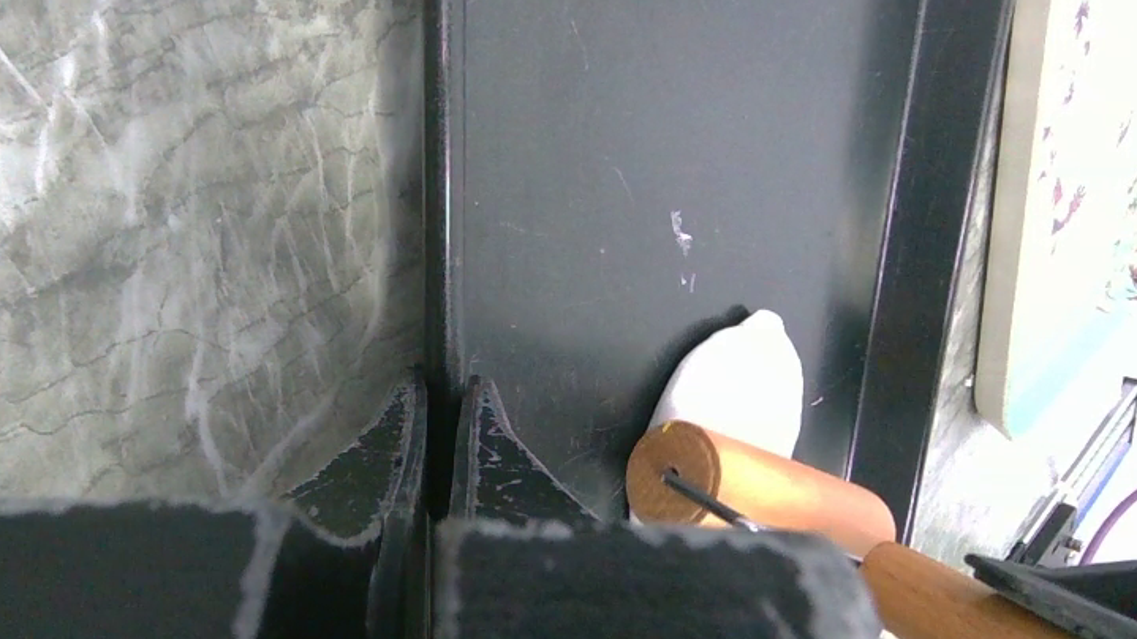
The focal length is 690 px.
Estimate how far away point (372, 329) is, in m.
0.146
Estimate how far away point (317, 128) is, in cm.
13.0
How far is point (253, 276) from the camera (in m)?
0.129
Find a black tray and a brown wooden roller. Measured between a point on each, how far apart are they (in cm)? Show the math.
Black tray: pixel (725, 81), depth ≈ 19.6 cm
Brown wooden roller: pixel (780, 492), depth ≈ 18.0 cm
Offset in the image plane ≈ 11.5 cm
Depth offset = 19.6 - 18.0 = 1.6 cm
Total distance = √(offset in the image plane² + depth offset²) = √(11.5² + 1.6²) = 11.6 cm
